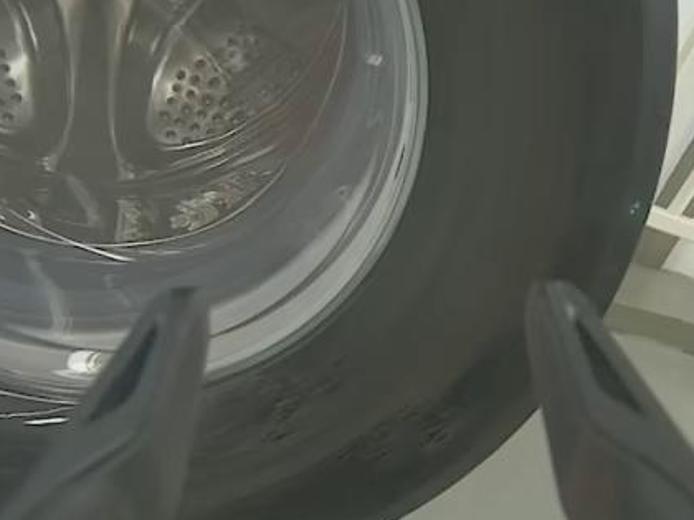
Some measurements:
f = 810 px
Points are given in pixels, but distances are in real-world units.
Can you measure point x=509, y=223 to point x=103, y=230? Answer: around 8.4 inches
What depth does the camera see point x=316, y=322 at? Answer: around 16.1 inches
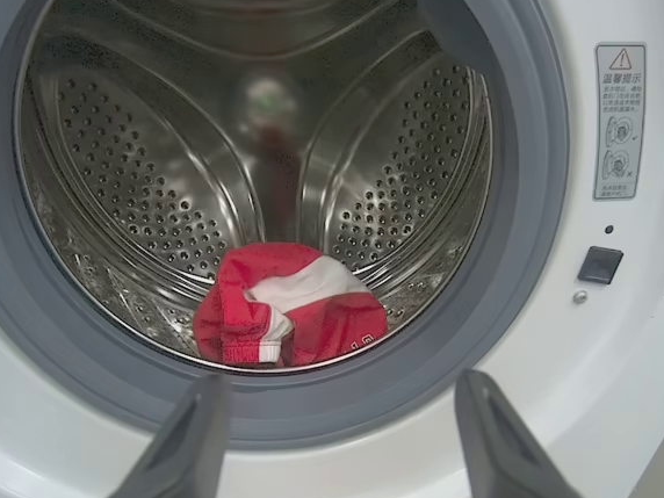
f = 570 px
Can you measure point x=610, y=426 to point x=282, y=295? Answer: around 9.5 inches
What depth does the camera see point x=282, y=295 at? Answer: around 16.5 inches
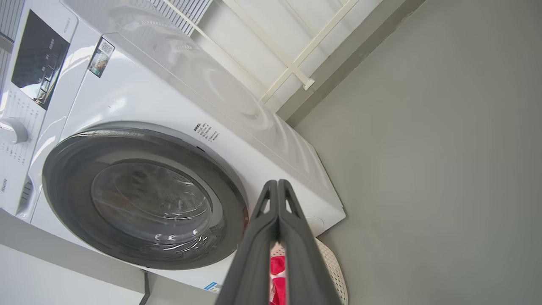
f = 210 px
Can you measure point x=170, y=26 to point x=128, y=60? Answer: around 14.7 inches
What depth does the camera see point x=323, y=123 at? Answer: around 38.9 inches
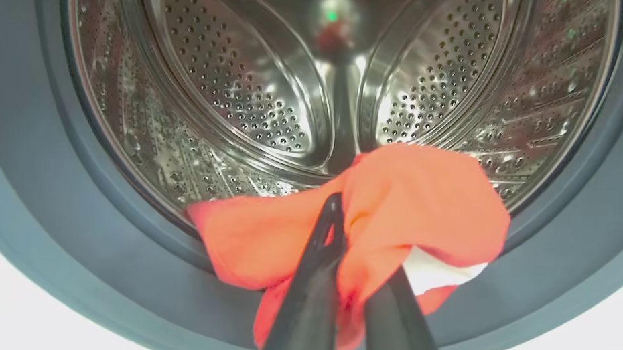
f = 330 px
Can you measure point x=130, y=261 to point x=120, y=194? Answer: around 1.6 inches
What depth does the camera see point x=34, y=331 at? Answer: around 6.4 inches
